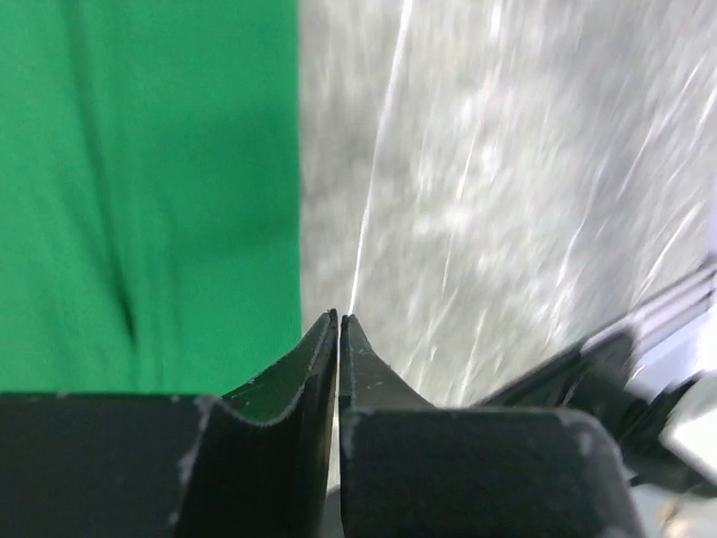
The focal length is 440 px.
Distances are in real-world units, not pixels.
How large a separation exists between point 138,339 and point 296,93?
5.92 inches

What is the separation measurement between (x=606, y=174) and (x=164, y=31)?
373 millimetres

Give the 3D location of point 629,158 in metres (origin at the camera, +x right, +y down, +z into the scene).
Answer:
(0.255, -0.106, 0.406)

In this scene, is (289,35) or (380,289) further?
(380,289)

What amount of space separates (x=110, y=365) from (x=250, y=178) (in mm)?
118

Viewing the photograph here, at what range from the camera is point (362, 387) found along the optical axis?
0.085 m

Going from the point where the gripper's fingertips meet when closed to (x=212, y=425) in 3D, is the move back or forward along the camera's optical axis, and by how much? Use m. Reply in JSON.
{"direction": "back", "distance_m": 0.115}

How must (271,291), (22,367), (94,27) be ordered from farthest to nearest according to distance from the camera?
1. (271,291)
2. (22,367)
3. (94,27)

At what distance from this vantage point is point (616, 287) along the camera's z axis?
0.458 m

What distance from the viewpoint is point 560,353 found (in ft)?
1.429

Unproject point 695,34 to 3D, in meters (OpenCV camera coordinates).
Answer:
(0.317, -0.223, 0.407)

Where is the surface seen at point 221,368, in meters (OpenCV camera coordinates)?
(-0.077, 0.055, 0.249)

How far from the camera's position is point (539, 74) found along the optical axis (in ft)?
1.051

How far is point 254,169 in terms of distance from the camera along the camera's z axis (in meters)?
0.229

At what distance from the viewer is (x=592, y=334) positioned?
0.457 metres

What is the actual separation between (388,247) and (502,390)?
0.201 m

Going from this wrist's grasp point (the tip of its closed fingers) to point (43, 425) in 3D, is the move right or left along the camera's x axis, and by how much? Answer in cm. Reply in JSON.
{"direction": "left", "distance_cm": 1.8}

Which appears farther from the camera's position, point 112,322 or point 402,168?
point 402,168

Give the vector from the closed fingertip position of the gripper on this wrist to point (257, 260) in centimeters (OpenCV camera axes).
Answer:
(-5.0, -2.4, 9.5)

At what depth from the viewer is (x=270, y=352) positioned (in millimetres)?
264

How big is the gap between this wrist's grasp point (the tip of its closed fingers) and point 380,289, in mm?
151

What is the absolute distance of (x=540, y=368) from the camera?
425 mm

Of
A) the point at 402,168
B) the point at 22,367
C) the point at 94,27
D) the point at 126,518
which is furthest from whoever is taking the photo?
the point at 402,168

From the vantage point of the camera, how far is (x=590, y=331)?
45.4cm

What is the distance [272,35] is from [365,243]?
0.129 metres

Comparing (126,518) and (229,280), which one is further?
(229,280)

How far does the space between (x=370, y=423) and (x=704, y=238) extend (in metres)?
0.658
